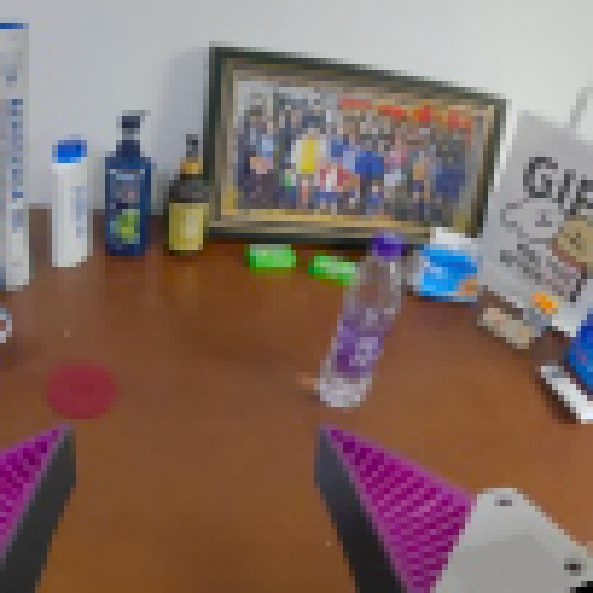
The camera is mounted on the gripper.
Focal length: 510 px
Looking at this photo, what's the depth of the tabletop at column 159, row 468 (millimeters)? 505
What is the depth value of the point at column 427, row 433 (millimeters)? 632
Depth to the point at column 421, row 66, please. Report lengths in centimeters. 92.4
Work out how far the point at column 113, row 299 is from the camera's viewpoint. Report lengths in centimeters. 71.7
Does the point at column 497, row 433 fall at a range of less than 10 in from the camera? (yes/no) no
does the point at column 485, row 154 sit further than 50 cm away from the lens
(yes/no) yes
